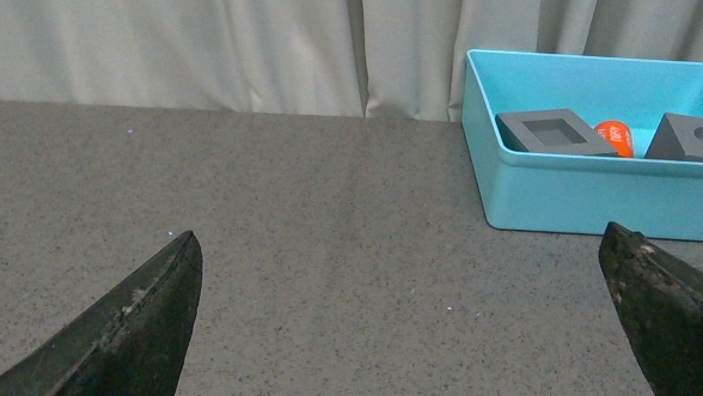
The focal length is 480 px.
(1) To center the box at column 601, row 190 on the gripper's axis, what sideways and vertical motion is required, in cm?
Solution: right: 22.8 cm, down: 18.5 cm
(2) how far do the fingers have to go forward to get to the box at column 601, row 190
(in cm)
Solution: 29.1 cm
